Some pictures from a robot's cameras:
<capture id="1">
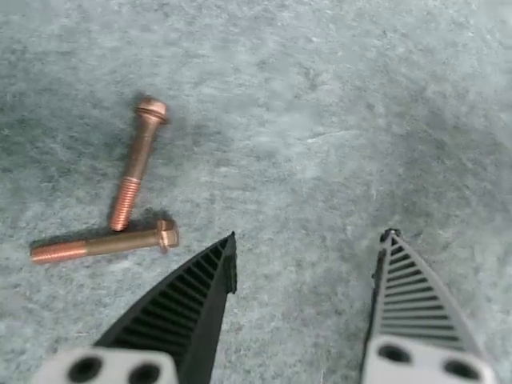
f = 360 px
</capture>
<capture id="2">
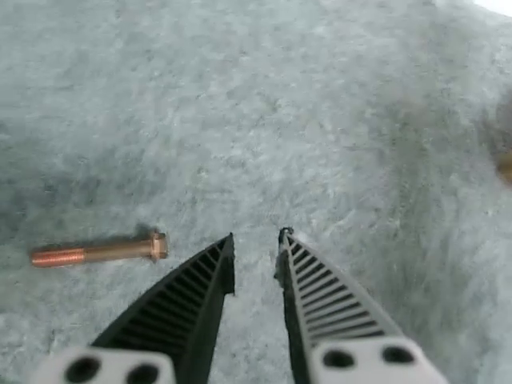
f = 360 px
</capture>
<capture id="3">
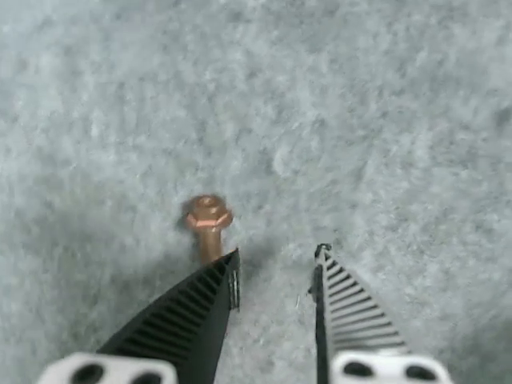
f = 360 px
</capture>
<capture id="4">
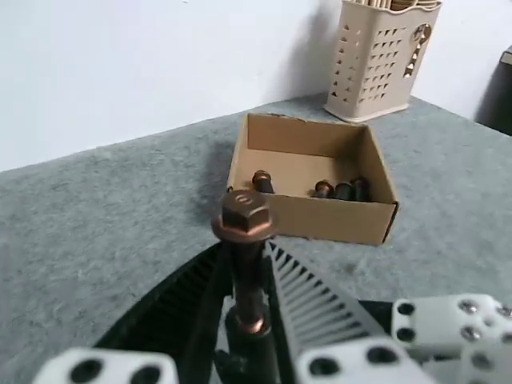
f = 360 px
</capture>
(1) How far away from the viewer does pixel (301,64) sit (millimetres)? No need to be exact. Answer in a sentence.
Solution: In camera coordinates, pixel (301,64) has a depth of 570 millimetres.
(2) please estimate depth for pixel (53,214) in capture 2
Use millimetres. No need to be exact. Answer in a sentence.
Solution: The scene depth at pixel (53,214) in capture 2 is 219 millimetres.
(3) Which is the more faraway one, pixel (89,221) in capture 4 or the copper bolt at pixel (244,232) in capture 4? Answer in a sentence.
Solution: For pixel (89,221) in capture 4 versus the copper bolt at pixel (244,232) in capture 4, the deeper object is pixel (89,221) in capture 4.
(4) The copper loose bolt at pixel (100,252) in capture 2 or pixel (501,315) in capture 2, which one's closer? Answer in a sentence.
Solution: Of pixel (501,315) in capture 2 and the copper loose bolt at pixel (100,252) in capture 2, nearest the camera position is the copper loose bolt at pixel (100,252) in capture 2.
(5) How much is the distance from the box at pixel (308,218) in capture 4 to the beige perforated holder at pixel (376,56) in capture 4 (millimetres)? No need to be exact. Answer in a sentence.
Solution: The distance of the box at pixel (308,218) in capture 4 from the beige perforated holder at pixel (376,56) in capture 4 is about 270 millimetres.
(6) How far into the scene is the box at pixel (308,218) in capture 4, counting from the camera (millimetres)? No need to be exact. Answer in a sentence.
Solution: From the look of it, the box at pixel (308,218) in capture 4 is 329 millimetres from the camera.
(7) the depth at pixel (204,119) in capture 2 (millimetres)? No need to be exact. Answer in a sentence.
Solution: From the look of it, pixel (204,119) in capture 2 is 263 millimetres from the camera.
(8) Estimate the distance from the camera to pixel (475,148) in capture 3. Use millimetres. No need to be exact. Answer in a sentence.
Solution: The distance from the camera to pixel (475,148) in capture 3 is 137 millimetres.
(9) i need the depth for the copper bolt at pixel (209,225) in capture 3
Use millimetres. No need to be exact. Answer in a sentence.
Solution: The camera is separated from the copper bolt at pixel (209,225) in capture 3 by 152 millimetres.
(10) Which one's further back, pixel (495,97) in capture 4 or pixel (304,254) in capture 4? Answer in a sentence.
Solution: Of pixel (495,97) in capture 4 and pixel (304,254) in capture 4, the camera is farther from pixel (495,97) in capture 4.
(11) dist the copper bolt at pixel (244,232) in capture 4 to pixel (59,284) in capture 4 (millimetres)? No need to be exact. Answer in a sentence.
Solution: The direct distance between the copper bolt at pixel (244,232) in capture 4 and pixel (59,284) in capture 4 works out to 236 millimetres.
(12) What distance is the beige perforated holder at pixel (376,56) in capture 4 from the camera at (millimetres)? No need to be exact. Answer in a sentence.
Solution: The distance between the lens and the beige perforated holder at pixel (376,56) in capture 4 is 472 millimetres.
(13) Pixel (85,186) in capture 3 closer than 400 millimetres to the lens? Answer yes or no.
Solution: yes
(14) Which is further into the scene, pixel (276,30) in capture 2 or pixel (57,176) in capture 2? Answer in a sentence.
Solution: Given pixel (276,30) in capture 2 and pixel (57,176) in capture 2, the farther one from the lens is pixel (276,30) in capture 2.
